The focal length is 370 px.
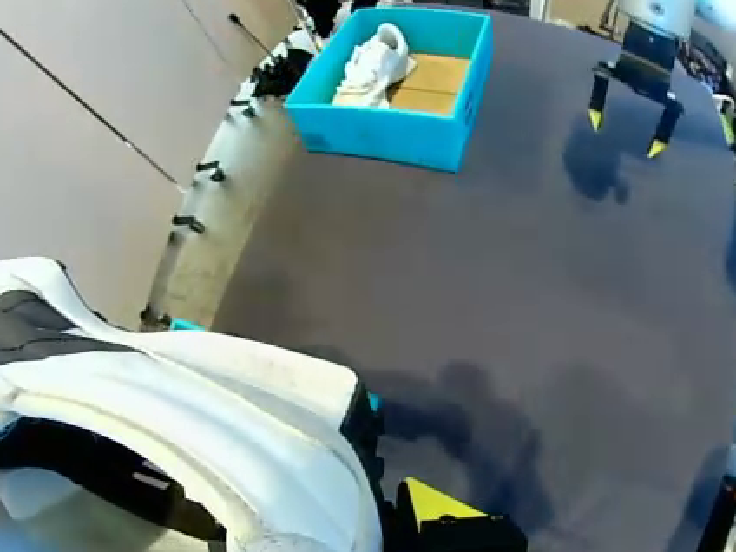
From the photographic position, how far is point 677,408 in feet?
1.324

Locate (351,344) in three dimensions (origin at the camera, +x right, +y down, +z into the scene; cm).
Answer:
(-2.6, 10.6, 56.0)

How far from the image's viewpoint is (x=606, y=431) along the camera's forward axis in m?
0.426

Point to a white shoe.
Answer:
[165,434]

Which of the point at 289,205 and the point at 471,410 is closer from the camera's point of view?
the point at 471,410

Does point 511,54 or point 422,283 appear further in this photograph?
point 511,54

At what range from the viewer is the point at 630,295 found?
0.489m

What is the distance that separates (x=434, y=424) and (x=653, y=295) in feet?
1.406

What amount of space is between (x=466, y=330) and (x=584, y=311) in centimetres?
19.5

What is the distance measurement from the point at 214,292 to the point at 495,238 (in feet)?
4.523

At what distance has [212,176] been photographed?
181.2 centimetres

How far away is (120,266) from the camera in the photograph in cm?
139.2

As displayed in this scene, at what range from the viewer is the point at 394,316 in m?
0.561

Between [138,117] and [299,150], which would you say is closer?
[299,150]

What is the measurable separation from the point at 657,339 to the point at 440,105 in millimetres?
598

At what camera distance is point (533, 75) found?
69.8 cm

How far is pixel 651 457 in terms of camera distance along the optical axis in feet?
1.275

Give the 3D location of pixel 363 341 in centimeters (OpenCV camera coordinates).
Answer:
(-0.7, 10.0, 55.8)
